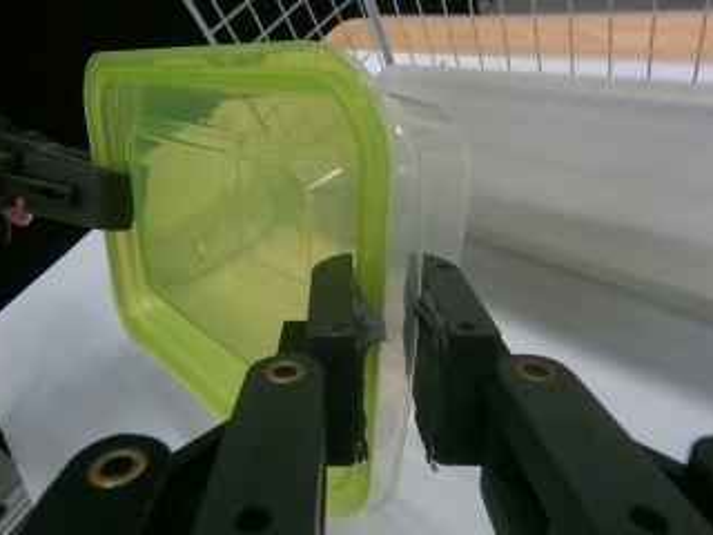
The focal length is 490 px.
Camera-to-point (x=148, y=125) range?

~7.1 inches

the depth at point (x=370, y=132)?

~3.4 inches

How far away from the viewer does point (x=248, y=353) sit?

~7.9 inches

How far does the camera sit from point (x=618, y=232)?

~10.5 inches

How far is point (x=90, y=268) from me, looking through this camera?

~18.3 inches

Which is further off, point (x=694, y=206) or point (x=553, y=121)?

Point (x=553, y=121)

